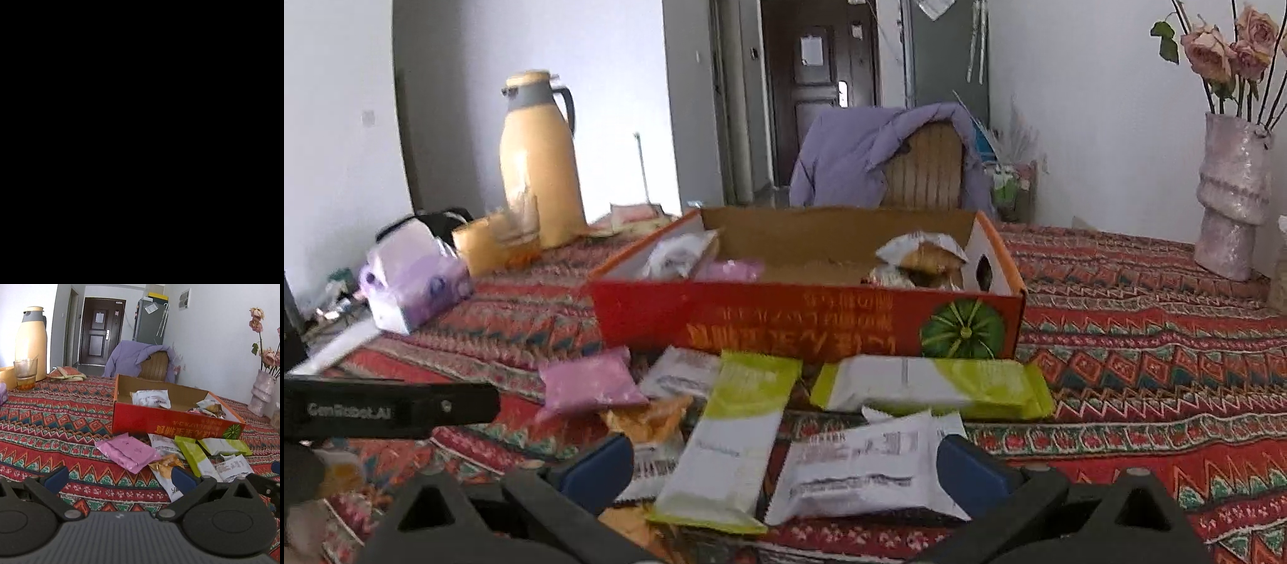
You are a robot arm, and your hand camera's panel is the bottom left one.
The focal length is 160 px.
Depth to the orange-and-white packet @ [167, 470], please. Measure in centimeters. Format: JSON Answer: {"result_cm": 23.4}
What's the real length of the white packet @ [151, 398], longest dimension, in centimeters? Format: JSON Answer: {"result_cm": 7.5}
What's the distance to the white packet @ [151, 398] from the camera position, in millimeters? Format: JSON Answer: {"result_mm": 300}
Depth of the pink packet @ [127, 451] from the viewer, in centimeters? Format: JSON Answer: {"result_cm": 25.1}
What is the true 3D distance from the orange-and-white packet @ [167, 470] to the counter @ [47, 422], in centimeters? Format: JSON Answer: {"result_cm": 26.6}
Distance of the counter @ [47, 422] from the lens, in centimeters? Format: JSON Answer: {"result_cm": 33.2}
